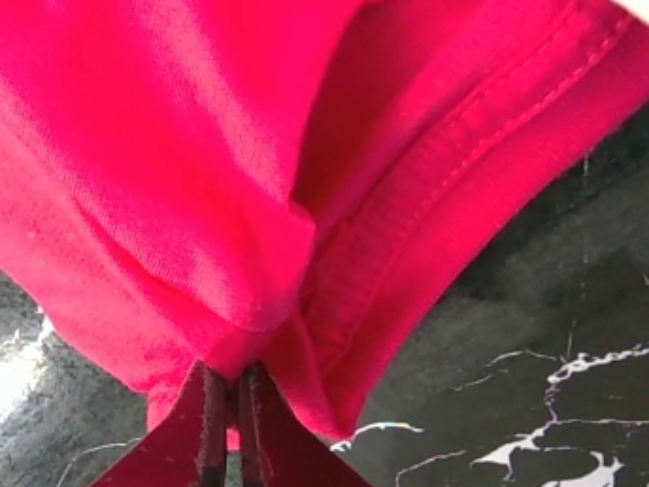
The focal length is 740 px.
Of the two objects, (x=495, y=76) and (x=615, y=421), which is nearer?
(x=495, y=76)

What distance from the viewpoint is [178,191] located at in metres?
0.12

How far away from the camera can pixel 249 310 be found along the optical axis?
124mm

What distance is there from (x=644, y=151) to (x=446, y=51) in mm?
42

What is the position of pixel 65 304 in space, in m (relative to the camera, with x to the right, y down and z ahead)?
(-0.054, 0.013, 0.149)

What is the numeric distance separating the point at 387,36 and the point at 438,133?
1.9cm

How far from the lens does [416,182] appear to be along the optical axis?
0.14 metres

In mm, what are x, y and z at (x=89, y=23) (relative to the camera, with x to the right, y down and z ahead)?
(-39, -37, 122)

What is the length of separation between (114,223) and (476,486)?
10.7 cm

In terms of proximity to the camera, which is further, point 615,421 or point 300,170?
point 615,421

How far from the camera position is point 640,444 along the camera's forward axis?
0.542 feet

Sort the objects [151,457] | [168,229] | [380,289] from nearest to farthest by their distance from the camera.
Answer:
[151,457] → [168,229] → [380,289]

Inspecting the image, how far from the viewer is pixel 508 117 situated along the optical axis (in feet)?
0.44

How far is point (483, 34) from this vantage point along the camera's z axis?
0.13m

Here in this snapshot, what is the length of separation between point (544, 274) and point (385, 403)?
0.05 metres

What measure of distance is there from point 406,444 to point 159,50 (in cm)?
10.6

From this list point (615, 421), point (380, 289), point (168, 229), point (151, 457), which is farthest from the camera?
point (615, 421)

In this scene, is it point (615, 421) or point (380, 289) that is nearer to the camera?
point (380, 289)

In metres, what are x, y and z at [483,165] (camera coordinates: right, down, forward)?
(0.028, -0.014, 0.137)

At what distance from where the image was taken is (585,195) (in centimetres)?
14.6

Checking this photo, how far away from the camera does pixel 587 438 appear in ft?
0.55

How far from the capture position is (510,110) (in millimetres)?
133

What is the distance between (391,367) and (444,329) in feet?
0.05
